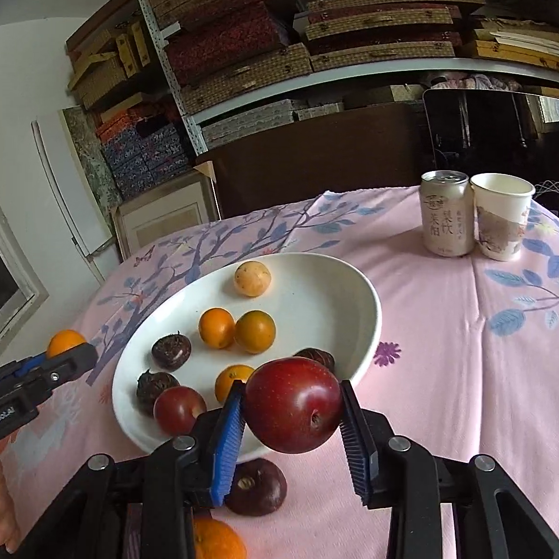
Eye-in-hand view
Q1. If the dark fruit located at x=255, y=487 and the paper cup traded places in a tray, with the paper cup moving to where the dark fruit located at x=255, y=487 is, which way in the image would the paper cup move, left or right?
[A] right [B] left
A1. [B]

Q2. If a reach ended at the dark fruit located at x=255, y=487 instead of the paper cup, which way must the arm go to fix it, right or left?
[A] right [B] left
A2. [A]

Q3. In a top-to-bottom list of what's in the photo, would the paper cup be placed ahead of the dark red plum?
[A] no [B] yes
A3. [B]

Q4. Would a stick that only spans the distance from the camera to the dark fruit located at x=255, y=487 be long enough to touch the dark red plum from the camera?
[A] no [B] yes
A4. [B]

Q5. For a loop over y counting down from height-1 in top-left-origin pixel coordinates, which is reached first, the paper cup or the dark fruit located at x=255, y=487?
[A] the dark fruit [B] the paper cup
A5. [A]

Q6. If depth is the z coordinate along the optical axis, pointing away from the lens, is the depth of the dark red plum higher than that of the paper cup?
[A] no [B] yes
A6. [A]

